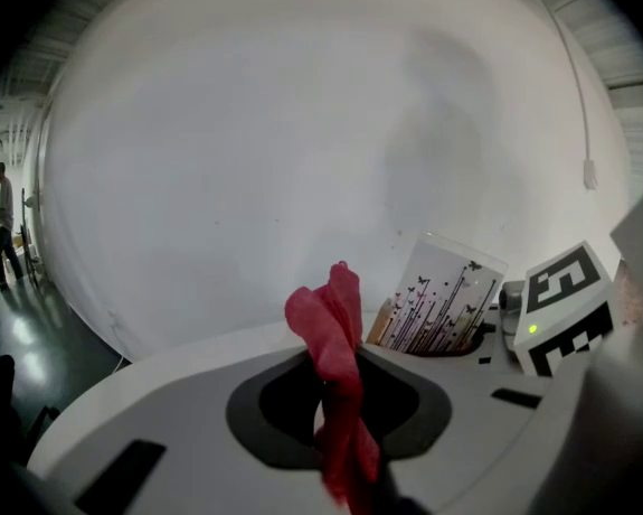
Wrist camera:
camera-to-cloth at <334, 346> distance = 3.4 inches
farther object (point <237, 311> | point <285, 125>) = point <237, 311>
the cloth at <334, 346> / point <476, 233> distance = 13.5 inches
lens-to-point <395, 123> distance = 8.3 inches
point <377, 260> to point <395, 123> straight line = 8.9 inches
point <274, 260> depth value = 11.7 inches
